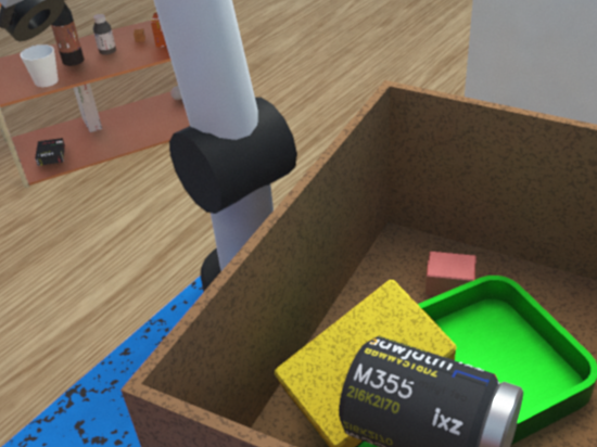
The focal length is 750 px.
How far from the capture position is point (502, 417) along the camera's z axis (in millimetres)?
436

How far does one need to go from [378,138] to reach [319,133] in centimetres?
153.5

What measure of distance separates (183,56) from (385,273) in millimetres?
304

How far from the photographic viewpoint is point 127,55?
2.134 meters

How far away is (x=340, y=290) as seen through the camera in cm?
73.3

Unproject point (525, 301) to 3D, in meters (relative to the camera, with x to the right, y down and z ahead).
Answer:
(0.208, 0.071, 0.676)

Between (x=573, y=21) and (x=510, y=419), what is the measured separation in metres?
0.762

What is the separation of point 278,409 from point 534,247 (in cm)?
30.3

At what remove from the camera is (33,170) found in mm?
2169

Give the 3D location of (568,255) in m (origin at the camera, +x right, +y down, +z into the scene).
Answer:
(0.265, 0.031, 0.724)

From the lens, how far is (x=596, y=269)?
28.25 inches

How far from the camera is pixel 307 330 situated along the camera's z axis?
68.2 centimetres

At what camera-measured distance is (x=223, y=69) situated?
0.582 meters

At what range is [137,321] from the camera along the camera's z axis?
170.2 cm
